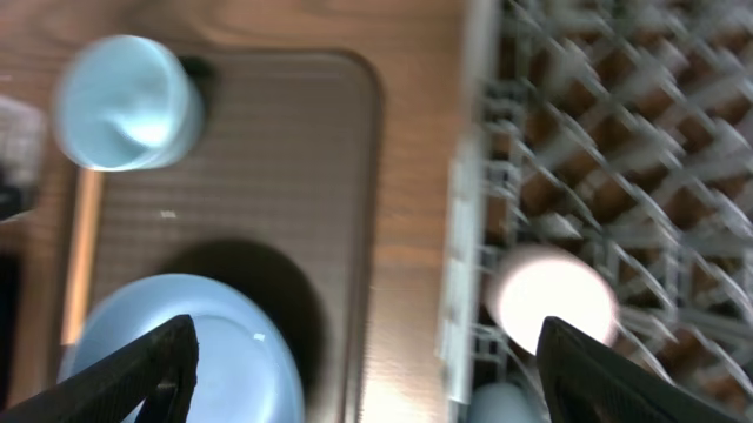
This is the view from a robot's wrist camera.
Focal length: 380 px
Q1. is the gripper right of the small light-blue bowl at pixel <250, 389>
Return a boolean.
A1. True

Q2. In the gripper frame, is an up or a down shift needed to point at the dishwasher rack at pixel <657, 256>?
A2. Down

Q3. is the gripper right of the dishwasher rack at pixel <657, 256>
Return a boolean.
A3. False

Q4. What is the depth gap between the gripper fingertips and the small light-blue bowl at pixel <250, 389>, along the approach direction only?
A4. Roughly 0.162 meters

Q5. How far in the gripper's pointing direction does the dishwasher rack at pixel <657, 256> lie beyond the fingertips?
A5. Roughly 0.171 meters

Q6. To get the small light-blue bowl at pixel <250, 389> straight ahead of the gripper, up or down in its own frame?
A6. Down

